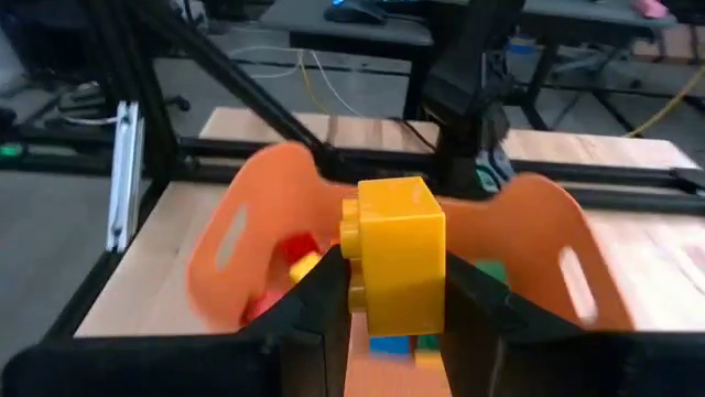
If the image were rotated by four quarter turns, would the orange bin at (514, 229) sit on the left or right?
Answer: right
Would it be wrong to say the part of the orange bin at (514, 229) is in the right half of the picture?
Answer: no
